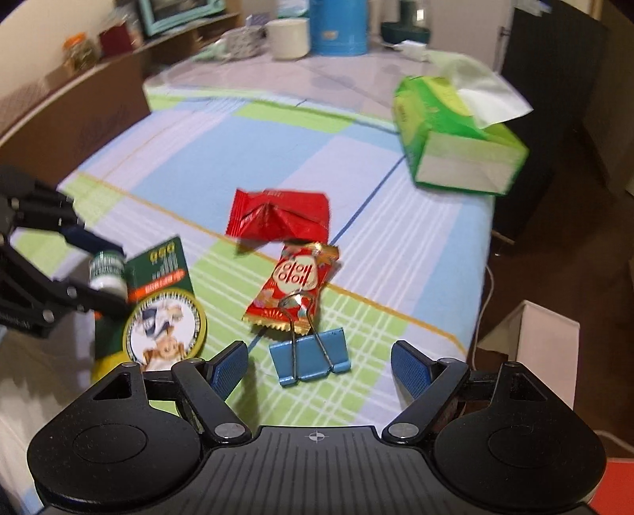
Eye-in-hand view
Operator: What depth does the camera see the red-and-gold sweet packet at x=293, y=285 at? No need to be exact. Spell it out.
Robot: nineteen centimetres
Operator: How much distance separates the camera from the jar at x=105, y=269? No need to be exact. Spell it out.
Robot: eighteen centimetres
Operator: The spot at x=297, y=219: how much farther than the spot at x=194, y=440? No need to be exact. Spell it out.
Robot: seventeen centimetres
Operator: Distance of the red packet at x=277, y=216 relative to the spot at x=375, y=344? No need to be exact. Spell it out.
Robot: eleven centimetres
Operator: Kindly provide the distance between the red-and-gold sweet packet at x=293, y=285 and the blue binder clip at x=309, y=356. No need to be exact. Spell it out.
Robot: five centimetres
